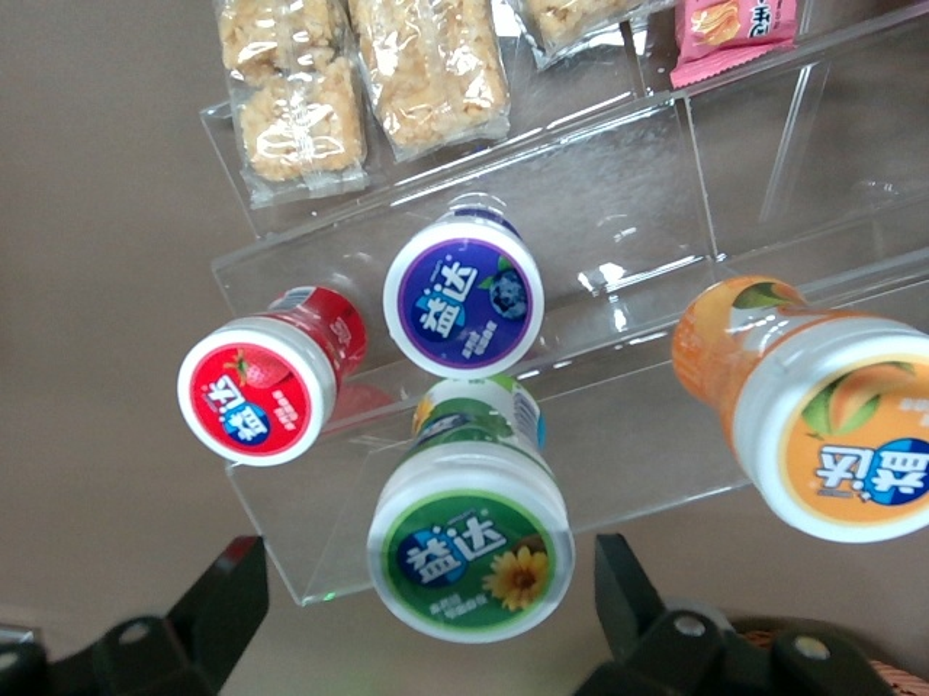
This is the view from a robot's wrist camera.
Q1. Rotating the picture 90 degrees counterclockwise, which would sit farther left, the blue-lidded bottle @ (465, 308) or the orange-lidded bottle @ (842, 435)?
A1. The blue-lidded bottle.

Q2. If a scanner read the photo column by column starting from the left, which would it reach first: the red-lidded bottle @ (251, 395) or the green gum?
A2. The red-lidded bottle.

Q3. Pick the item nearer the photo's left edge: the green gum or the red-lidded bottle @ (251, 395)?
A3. The red-lidded bottle.

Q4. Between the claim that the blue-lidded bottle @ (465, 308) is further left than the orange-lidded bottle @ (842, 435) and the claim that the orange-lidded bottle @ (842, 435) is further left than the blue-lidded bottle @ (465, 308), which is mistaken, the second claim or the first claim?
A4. The second claim.

